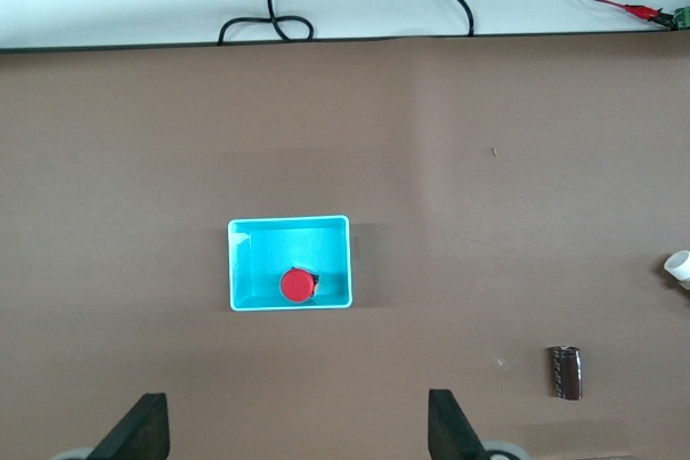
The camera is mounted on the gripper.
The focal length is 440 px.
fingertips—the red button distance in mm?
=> 348
